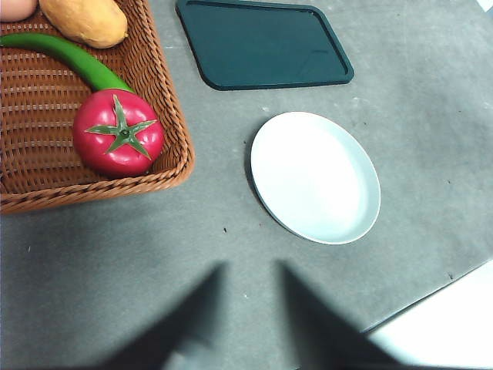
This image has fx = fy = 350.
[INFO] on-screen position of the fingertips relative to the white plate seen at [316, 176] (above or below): below
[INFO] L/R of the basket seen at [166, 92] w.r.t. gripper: left
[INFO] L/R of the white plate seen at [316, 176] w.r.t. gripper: right
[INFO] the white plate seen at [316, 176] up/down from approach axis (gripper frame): 7.9 cm down
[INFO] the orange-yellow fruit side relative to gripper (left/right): left
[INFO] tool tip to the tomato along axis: 19.1 cm
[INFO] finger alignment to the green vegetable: 18.3 cm left; 6.7 cm up
